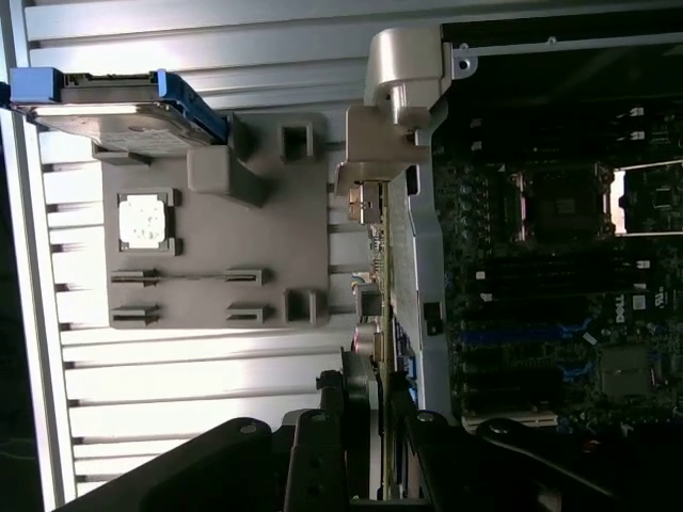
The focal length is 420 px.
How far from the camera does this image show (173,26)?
0.403 metres

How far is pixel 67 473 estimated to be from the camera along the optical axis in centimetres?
43.1

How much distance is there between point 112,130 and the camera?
29.7 centimetres

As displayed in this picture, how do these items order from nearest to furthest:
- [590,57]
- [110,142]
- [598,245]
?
[590,57] → [110,142] → [598,245]

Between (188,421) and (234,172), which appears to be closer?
(234,172)

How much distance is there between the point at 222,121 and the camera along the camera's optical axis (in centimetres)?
35.7

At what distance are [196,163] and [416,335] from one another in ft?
0.572

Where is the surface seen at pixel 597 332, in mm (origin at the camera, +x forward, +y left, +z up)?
(393, -243, -67)

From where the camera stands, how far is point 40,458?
0.435 meters

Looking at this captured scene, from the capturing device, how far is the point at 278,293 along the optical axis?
0.409m

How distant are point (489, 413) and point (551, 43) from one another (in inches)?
12.40

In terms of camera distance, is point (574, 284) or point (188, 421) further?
point (188, 421)

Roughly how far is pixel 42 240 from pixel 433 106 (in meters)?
0.400

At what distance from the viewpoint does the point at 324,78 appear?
1.323 ft

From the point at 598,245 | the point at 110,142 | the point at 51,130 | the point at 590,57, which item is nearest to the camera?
the point at 590,57

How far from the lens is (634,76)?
32.1 centimetres

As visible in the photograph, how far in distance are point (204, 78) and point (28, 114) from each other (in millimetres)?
174

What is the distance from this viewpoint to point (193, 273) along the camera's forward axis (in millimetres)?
409

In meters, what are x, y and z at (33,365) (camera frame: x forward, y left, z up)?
(0.422, 0.312, -0.106)

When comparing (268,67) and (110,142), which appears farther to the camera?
(268,67)

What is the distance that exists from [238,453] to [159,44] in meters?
0.431

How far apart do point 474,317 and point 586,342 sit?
0.110 m

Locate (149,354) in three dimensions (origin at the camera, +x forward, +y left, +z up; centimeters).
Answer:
(42.3, 19.3, -9.5)
